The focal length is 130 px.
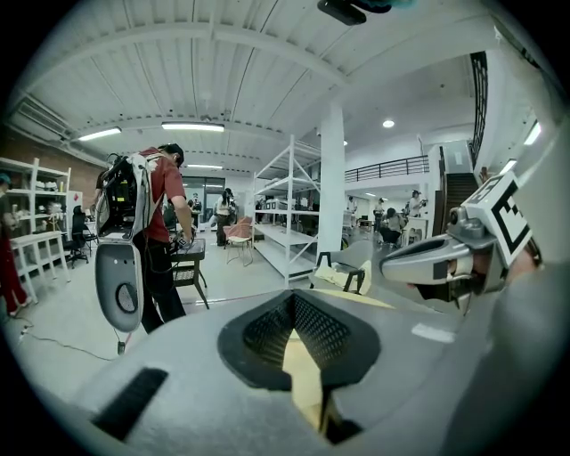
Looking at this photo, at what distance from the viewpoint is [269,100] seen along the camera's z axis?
1764 mm

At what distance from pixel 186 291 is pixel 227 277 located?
62.6 centimetres

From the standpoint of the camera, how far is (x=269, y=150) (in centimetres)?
378.4

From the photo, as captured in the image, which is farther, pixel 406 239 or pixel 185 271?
pixel 406 239

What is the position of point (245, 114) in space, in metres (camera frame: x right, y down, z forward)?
(-0.863, -2.129, 2.098)

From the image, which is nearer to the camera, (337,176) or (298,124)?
(337,176)

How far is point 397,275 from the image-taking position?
116 mm

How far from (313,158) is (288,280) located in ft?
6.202

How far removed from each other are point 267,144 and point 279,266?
10.572 ft

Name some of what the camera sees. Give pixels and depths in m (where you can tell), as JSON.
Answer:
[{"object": "column", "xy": [331, 196], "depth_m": 1.669}, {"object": "backpack", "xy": [147, 206]}]

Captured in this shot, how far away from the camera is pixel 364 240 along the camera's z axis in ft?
3.627

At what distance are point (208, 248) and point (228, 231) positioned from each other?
0.693 meters

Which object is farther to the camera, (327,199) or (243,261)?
(243,261)

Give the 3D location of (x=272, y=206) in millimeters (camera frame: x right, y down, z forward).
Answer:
(-330, -351, 2578)

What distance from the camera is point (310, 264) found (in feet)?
6.938

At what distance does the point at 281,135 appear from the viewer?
2842 millimetres

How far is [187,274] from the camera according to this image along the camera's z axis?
1.110 meters

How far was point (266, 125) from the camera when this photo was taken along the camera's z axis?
250.0 centimetres
